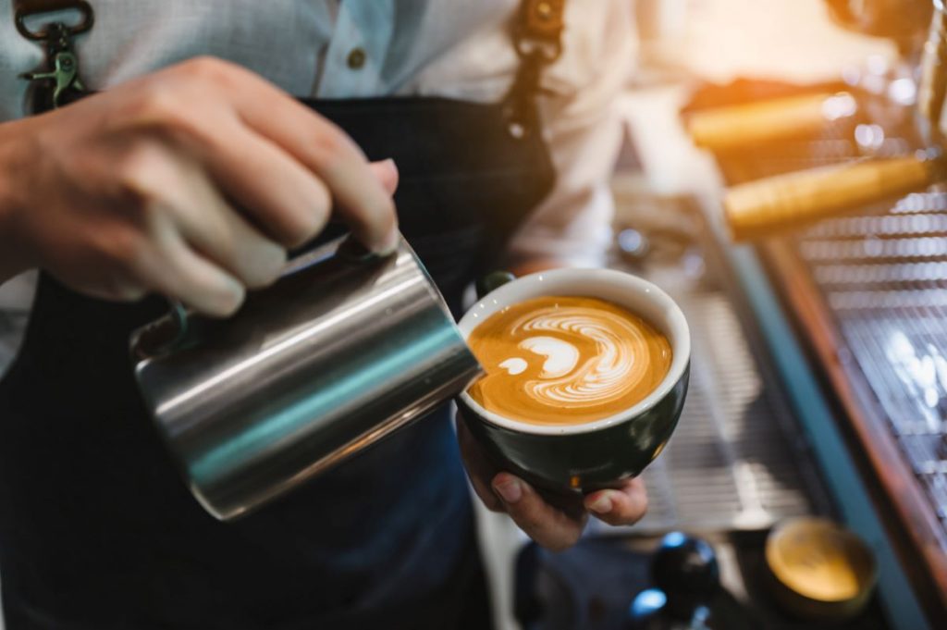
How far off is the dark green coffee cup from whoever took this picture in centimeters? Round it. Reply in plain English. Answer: It's 40 cm away.
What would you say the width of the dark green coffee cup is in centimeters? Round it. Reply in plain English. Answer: About 9 cm.
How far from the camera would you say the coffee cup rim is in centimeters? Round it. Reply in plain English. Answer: 47 cm or so.
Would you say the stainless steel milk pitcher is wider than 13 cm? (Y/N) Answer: N
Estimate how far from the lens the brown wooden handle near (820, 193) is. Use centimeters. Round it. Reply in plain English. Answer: Estimated at 58 cm.
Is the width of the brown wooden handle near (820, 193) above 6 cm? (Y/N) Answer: N
